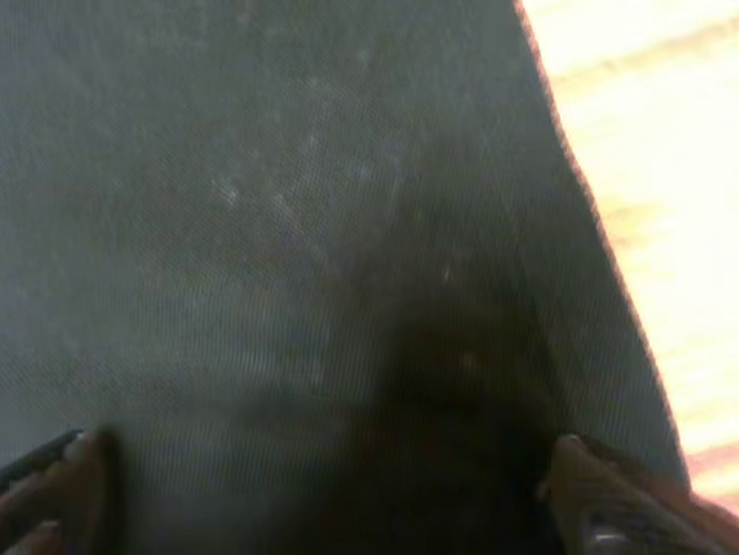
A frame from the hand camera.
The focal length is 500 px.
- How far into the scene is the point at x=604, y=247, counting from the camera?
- 11.0 cm
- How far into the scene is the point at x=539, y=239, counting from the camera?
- 11.0 cm
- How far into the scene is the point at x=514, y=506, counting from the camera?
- 10.1 cm
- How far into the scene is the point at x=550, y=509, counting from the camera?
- 9.9 cm
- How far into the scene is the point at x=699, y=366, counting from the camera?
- 10.7 cm
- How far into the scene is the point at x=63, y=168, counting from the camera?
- 11.1 cm
